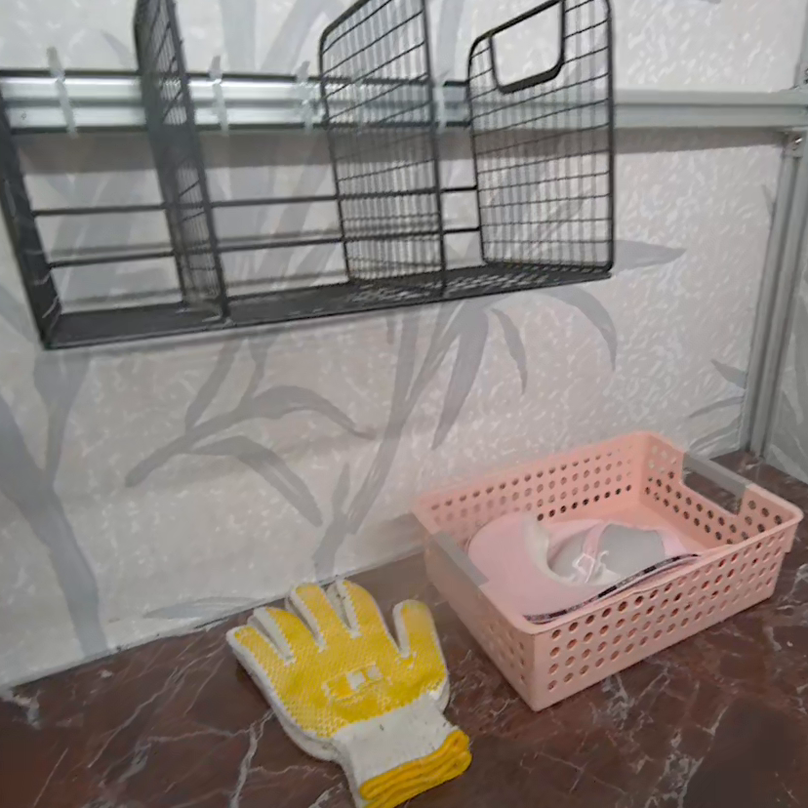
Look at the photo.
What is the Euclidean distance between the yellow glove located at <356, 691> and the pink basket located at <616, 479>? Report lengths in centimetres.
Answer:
36.5 centimetres
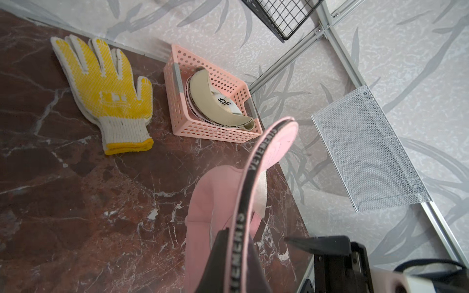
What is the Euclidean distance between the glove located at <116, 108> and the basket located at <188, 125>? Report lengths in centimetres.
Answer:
13.6 centimetres
